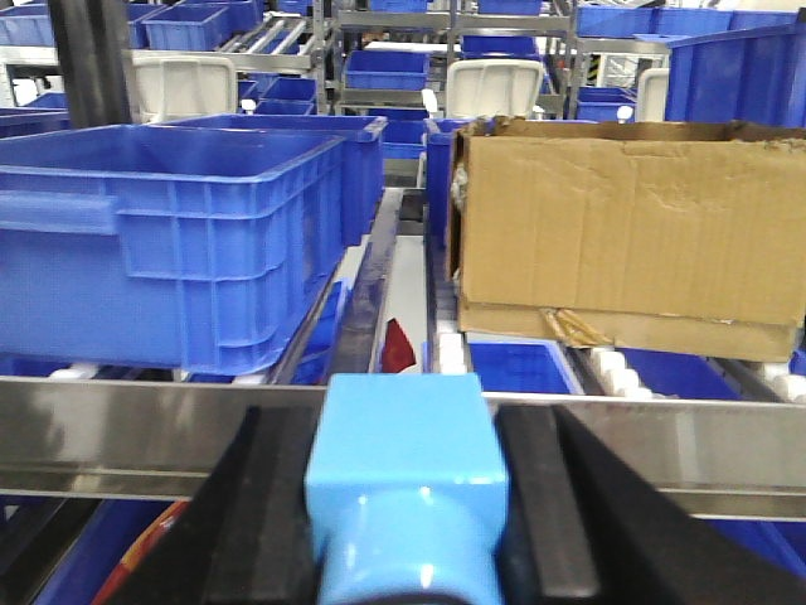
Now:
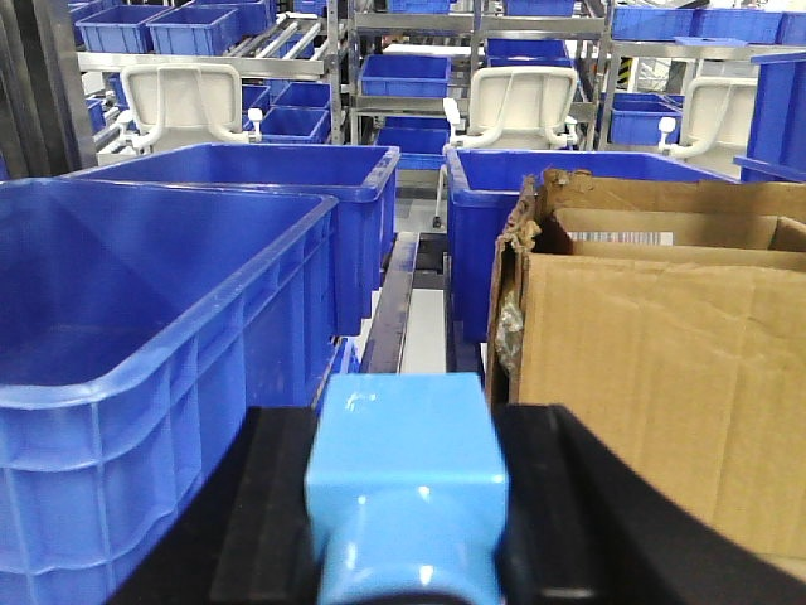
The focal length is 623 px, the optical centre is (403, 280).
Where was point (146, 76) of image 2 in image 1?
[149, 68]
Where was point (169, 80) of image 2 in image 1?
[171, 71]
